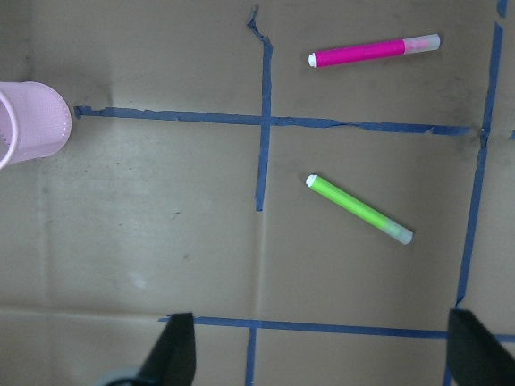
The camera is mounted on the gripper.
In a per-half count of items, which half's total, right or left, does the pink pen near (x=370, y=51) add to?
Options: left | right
right
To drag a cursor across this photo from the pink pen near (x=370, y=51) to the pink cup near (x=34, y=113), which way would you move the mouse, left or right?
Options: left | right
left
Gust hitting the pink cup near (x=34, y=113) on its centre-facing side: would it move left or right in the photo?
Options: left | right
left
